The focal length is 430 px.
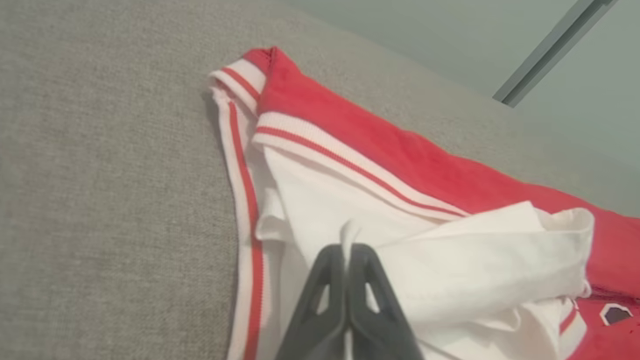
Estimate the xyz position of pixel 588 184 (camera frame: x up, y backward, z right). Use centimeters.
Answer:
(-0.3, -35.9, 23.6)

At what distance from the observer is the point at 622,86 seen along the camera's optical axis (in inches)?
31.60

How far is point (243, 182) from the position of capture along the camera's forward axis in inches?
6.39

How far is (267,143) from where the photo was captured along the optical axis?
16.1 cm

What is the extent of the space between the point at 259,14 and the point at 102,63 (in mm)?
133

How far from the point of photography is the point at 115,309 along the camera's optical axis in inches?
4.49

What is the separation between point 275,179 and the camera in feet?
0.500

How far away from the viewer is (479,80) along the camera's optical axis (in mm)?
762

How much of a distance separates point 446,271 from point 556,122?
867 millimetres

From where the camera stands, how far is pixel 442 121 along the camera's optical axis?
298 mm

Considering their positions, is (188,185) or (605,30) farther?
(605,30)

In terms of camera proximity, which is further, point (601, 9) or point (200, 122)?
point (601, 9)

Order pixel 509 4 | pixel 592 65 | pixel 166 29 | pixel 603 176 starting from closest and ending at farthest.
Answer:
pixel 166 29 → pixel 603 176 → pixel 509 4 → pixel 592 65

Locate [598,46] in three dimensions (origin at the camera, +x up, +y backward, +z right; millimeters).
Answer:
(238, -744, 494)

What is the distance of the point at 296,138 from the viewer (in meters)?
0.166

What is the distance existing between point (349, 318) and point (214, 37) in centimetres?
19.5

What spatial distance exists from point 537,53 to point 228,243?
2.504ft

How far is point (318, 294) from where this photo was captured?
0.089m

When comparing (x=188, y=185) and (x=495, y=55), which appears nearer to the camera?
(x=188, y=185)

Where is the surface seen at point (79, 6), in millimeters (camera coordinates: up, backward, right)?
(75, -202, -105)

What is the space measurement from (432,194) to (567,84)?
0.756 meters

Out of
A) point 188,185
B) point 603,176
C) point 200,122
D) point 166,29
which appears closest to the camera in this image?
point 188,185

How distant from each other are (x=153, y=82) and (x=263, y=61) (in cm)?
4.5
